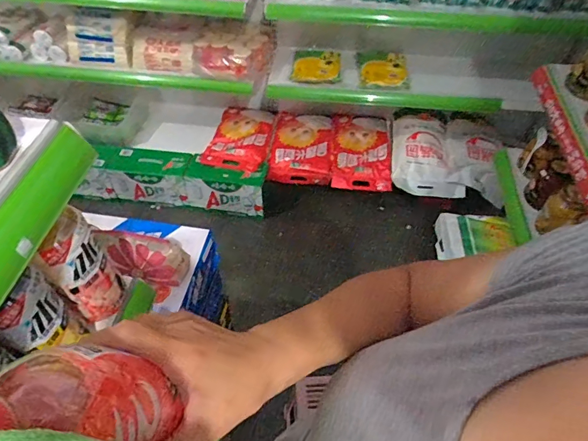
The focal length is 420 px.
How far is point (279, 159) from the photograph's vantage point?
190.1 centimetres

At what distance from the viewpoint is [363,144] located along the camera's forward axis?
191.4 centimetres

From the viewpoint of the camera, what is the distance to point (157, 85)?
5.846ft

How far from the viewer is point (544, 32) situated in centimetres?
144.8

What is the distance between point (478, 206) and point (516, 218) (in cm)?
21.9

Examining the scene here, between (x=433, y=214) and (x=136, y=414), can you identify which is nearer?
(x=136, y=414)

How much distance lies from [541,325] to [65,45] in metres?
2.010

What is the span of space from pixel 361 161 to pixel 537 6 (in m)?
0.814

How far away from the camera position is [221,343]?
0.276m

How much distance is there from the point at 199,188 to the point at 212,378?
1.676m

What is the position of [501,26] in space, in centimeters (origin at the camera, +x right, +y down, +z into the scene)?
(69.2, -64.7, 140.8)

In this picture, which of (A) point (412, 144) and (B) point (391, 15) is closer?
(B) point (391, 15)

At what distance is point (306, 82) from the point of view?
163.1 centimetres

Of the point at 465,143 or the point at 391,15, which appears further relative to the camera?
the point at 465,143

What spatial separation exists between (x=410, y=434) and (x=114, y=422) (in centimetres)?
17.6

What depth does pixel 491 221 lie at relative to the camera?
1623 mm

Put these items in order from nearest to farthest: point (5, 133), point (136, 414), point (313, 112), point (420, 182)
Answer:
point (136, 414), point (5, 133), point (420, 182), point (313, 112)

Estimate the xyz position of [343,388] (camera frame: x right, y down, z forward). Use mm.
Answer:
(39, 135, 339)

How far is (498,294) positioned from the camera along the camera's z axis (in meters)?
0.290

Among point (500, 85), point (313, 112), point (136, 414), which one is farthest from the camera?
point (313, 112)

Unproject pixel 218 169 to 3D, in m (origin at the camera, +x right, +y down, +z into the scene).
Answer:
(-0.333, -0.222, 1.850)

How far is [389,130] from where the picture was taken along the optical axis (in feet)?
6.327

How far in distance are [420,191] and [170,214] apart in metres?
1.185
